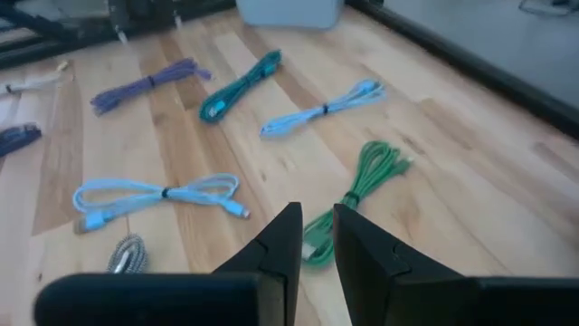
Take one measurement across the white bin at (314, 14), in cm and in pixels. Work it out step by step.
Actual size: about 17.8 cm
Edge pixels: (241, 14), (338, 14)
Size in pixels = 338 - 241 = 97 px
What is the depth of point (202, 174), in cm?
32.1
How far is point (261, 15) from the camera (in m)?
0.530
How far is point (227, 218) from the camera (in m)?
0.280
